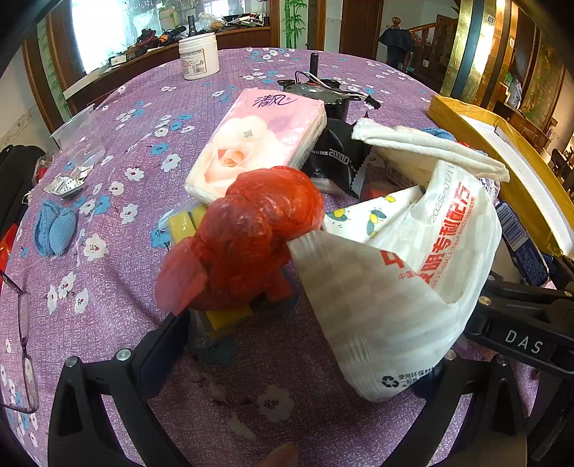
From the camera's viewpoint, is the pink tissue pack near (262, 140) closer in than the crumpled red plastic bag near (248, 241)? Write 1 for yes and 0 for no.
Answer: 0
Tell me how far it is between the surface at (142, 87) and the crumpled red plastic bag near (248, 241). I need it in centimeters. Leave out the unit.
Answer: 59.2
Which object has the greater depth, the surface at (142, 87) or the surface at (332, 419)?
Answer: surface at (142, 87)
camera to the surface at (394, 79) distance pls
I need it in centimeters. Leave out the unit.
Answer: 38.5
